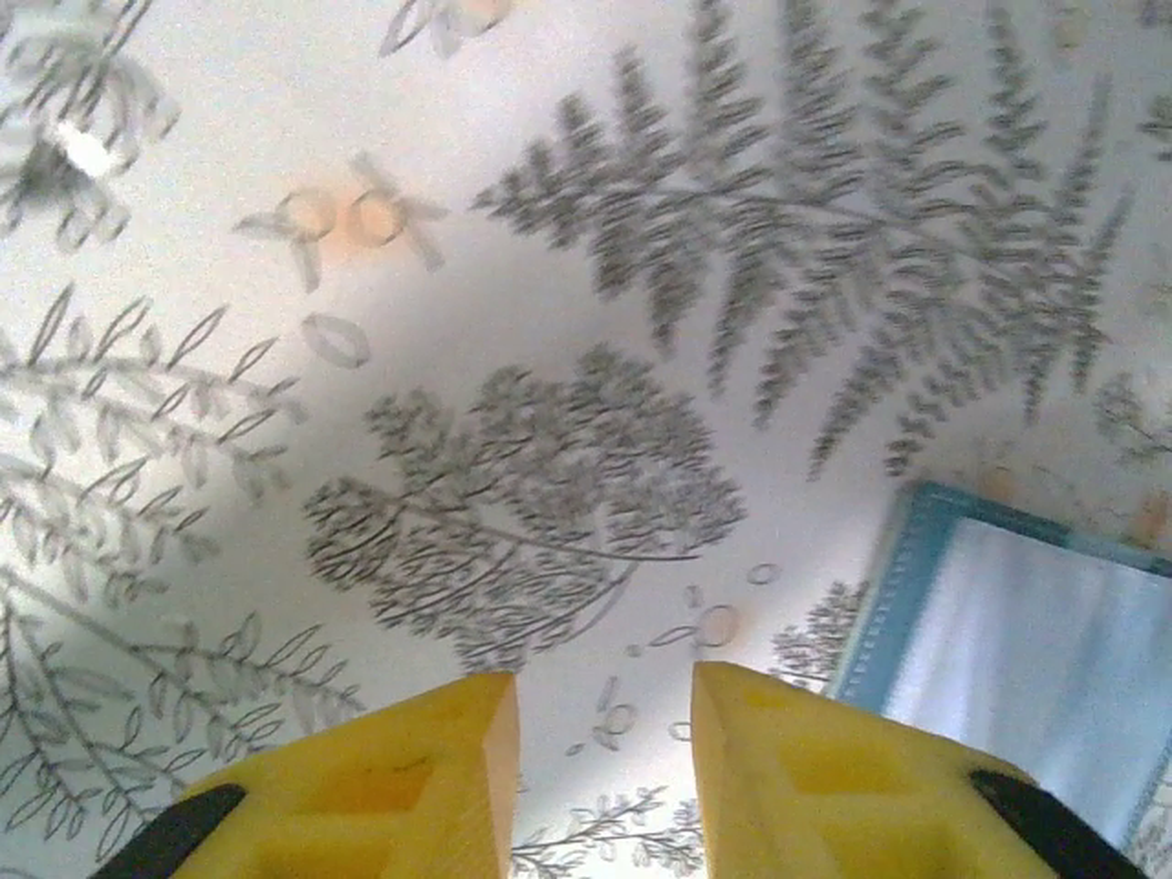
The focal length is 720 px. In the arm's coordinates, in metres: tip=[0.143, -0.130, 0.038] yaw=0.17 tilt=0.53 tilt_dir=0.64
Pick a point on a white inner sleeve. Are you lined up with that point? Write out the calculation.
White inner sleeve: pixel (1039, 651)
Spot straight below the gripper: (521, 610)
Offset right in the image ≈ 0.127 m
Offset up in the image ≈ -0.036 m
Image right, in the arm's axes = (cos(yaw), sin(yaw)) = (cos(0.17), sin(0.17)) = (0.986, 0.169)
Image up, in the arm's axes = (-sin(yaw), cos(yaw)) = (-0.169, 0.986)
Move = offset right × image right + offset up × image up = 0.127 × (0.986, 0.169) + (-0.036) × (-0.169, 0.986) = (0.131, -0.014) m
New position = tip + move = (0.143, -0.130) + (0.131, -0.014) = (0.274, -0.144) m
Distance to move = √(0.131² + (-0.014)²) = 0.132 m
Lined up (within 0.02 m)? 0.132 ≥ 0.02, so no
